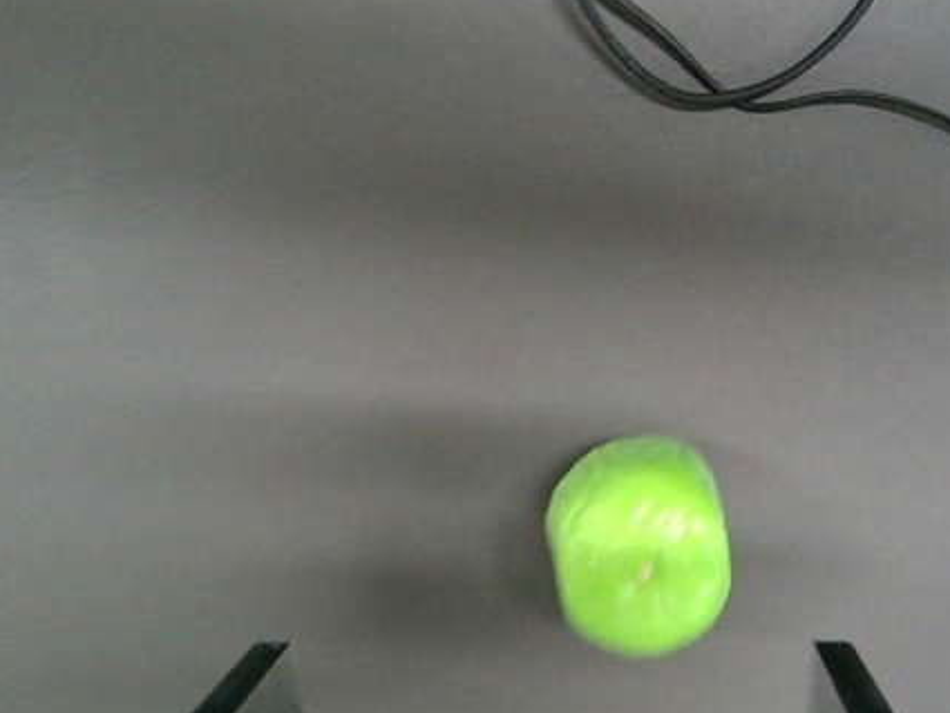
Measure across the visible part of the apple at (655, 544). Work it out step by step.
Real span ≈ 6.0 cm
Opposite edges: (552, 565), (727, 530)
Span in the image = √((727 - 552)² + (565 - 530)²) = 178 px
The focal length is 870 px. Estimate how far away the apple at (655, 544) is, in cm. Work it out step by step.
Depth = focal length × real span / span in the image = 870 × 6.0 / 178 = 29.3 cm
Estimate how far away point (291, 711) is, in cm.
14.7
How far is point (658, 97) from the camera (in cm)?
34.1
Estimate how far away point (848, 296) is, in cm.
34.6
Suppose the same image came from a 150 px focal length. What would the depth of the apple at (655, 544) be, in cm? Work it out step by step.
Depth = focal length × real span / span in the image = 150 × 6.0 / 178 = 5.1 cm
